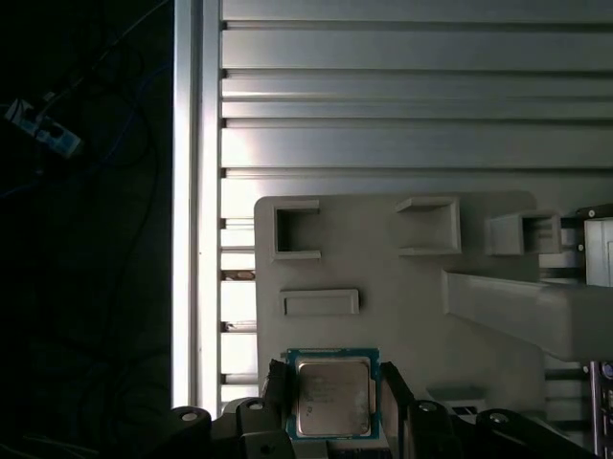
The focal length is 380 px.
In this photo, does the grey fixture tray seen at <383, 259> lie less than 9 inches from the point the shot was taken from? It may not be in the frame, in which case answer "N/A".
No
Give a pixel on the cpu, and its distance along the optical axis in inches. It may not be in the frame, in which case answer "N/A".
<332, 396>, 5.7 inches
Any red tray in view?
No
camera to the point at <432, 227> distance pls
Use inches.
Approximately 11.2 inches
